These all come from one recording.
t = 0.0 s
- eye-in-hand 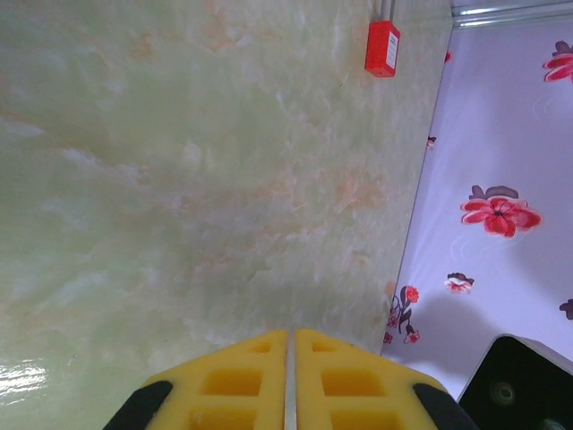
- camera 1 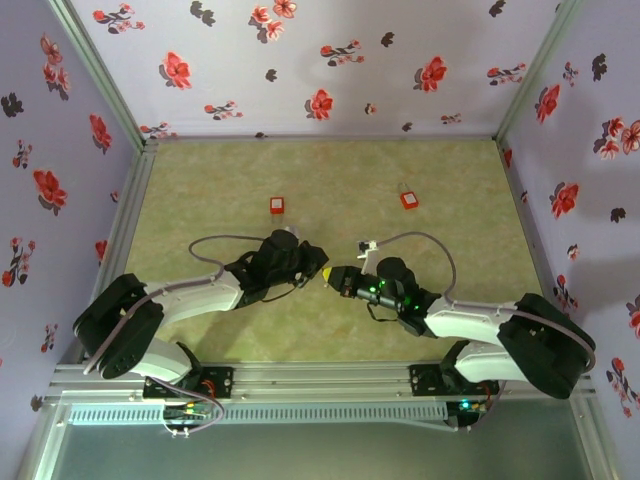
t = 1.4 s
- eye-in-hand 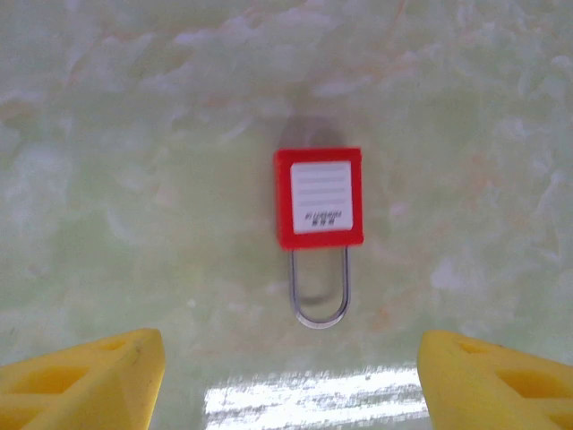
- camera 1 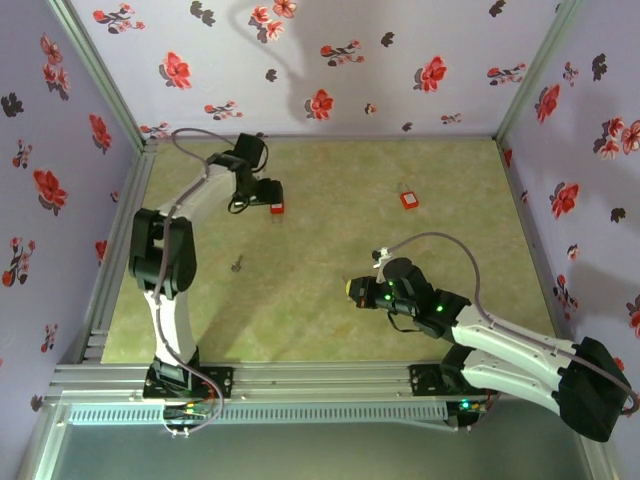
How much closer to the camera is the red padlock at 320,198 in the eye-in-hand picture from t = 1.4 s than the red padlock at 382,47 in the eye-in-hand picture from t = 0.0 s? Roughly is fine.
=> 7 in.
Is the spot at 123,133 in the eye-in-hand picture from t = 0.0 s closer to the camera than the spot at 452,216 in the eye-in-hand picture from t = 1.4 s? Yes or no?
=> Yes.
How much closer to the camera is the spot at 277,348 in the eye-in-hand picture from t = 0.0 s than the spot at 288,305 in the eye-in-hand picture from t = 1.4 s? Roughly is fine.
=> 4 in.
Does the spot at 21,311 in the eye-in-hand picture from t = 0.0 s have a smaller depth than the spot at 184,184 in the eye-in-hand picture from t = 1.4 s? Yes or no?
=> Yes.
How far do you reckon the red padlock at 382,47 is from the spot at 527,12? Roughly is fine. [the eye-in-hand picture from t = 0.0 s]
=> 18 in.
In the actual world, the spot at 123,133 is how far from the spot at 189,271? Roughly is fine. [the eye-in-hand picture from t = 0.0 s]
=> 3 in.
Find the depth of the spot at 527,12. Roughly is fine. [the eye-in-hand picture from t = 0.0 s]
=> 24 in.
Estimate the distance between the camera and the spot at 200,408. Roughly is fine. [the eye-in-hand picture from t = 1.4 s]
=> 7 in.
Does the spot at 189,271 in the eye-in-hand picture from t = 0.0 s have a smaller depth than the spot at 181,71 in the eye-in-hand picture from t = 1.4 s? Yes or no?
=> No.
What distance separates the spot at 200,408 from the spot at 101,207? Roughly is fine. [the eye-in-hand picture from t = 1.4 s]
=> 4 in.
